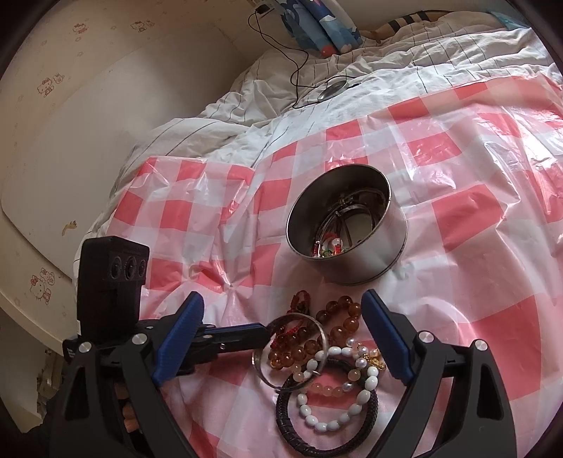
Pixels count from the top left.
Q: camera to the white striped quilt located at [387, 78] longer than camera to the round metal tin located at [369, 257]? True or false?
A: true
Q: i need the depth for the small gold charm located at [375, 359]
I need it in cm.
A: 11.5 cm
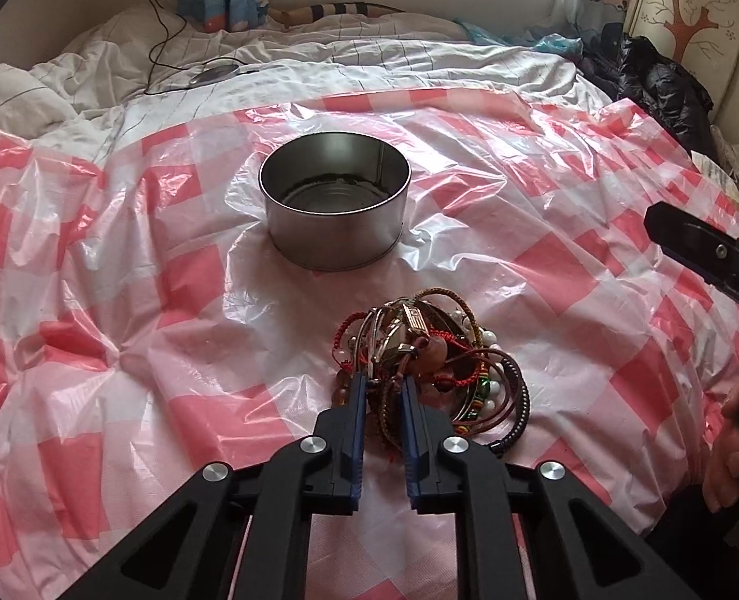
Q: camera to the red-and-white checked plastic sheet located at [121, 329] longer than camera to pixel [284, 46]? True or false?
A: false
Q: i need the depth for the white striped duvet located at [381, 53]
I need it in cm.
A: 56.0 cm
